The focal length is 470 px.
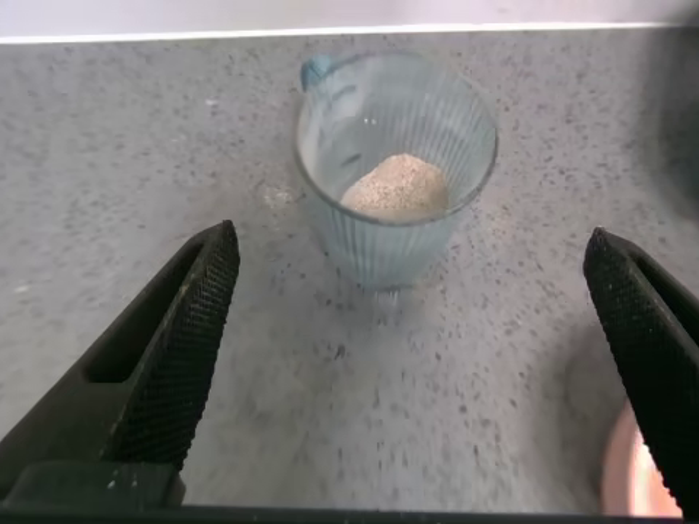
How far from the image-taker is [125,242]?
0.293 meters

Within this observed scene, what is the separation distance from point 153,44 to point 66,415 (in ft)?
1.137

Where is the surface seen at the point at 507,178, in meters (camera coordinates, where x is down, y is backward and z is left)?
(-0.055, -0.305, -0.104)

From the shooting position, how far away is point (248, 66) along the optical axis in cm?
33.9

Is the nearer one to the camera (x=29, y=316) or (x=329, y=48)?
(x=29, y=316)

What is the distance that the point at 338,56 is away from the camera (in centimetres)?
34.1

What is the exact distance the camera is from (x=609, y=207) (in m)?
0.297

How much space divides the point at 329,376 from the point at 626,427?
0.483 feet

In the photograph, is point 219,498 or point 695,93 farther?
point 695,93

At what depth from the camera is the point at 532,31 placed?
0.349 metres

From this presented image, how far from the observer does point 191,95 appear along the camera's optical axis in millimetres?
331

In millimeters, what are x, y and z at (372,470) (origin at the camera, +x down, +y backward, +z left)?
(110, -246, -12)

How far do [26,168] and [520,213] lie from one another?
0.320m

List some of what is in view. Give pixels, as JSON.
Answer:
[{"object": "cup", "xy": [393, 160]}]

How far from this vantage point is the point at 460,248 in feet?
0.950

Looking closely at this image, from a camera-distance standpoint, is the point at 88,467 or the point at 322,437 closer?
the point at 88,467

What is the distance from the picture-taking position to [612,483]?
20.1 cm

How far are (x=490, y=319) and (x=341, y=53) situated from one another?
21.7 cm
